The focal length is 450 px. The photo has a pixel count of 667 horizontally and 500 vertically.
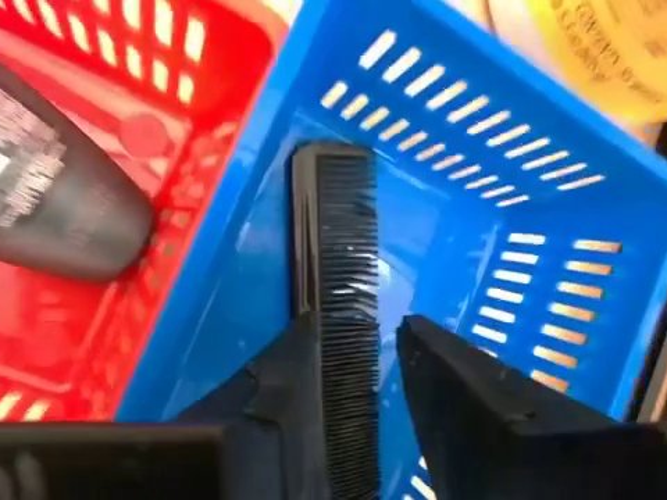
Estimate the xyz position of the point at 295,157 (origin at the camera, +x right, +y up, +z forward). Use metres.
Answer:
(-0.012, 0.029, 0.142)

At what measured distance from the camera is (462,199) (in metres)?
0.170

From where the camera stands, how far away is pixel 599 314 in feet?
0.448

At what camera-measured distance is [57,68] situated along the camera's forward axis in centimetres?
11.8

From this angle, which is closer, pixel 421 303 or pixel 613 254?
pixel 613 254

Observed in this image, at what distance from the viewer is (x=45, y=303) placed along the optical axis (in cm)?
12.2

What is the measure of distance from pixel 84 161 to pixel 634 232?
153 millimetres

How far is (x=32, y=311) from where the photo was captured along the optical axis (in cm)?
12.0

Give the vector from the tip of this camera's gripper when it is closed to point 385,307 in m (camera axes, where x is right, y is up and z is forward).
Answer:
(0.012, -0.001, 0.050)

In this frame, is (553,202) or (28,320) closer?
(28,320)

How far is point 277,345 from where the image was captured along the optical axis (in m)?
0.086

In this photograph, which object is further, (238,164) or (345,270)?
(345,270)

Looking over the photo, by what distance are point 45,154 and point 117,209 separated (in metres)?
0.020

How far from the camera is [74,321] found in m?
0.125

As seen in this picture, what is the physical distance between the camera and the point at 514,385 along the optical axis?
0.070 metres

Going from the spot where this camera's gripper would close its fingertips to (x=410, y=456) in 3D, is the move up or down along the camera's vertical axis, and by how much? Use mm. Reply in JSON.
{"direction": "down", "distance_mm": 56}

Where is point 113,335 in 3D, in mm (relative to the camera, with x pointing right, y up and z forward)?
(-62, -24, 125)

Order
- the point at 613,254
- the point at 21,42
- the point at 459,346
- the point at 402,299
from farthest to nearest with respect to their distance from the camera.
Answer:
the point at 402,299
the point at 613,254
the point at 21,42
the point at 459,346

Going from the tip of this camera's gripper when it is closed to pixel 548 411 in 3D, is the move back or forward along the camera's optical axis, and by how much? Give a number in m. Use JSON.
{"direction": "back", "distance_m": 0.047}

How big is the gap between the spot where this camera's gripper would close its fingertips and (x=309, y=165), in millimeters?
58

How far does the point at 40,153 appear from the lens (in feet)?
0.327

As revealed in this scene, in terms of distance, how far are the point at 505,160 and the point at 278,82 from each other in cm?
8.2

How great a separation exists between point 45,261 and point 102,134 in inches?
1.59

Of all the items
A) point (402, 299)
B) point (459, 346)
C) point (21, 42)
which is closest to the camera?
point (459, 346)

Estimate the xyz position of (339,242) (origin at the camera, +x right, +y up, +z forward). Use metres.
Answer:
(0.002, 0.002, 0.146)

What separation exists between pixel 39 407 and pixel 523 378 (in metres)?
0.125

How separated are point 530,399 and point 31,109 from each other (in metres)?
0.115
